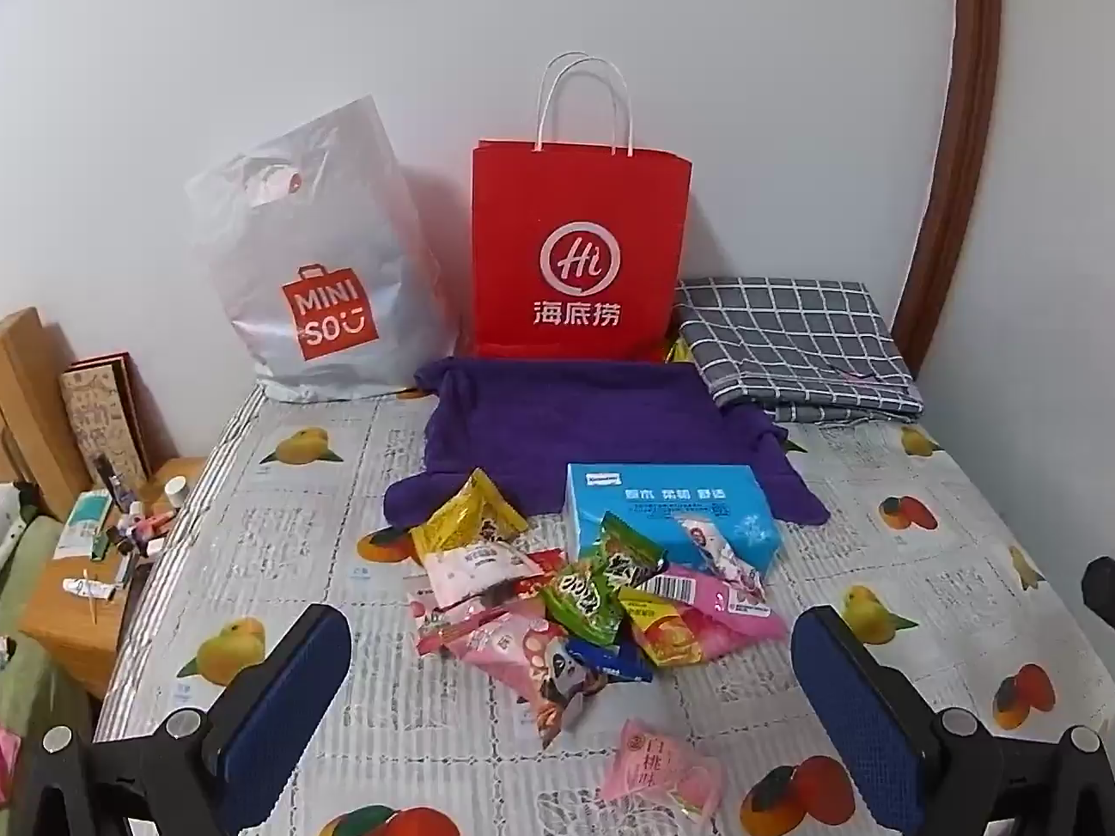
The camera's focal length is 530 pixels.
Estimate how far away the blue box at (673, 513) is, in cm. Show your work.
Physical size: about 15.8 cm
Edges: (565, 507), (773, 520)
Size in pixels = sqrt((773 - 565)^2 + (520 - 507)^2) = 208 px
Distance from the camera = focal length * physical size / size in pixels = 530 * 15.8 / 208 = 40.3 cm
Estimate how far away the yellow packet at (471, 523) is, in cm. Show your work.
Physical size: about 6.4 cm
Edges: (440, 551), (503, 496)
Size in pixels = sqrt((503 - 440)^2 + (551 - 496)^2) = 84 px
Distance from the camera = focal length * physical size / size in pixels = 530 * 6.4 / 84 = 40.4 cm
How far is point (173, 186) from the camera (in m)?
0.47
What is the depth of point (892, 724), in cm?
6.5
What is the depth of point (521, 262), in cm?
53.0
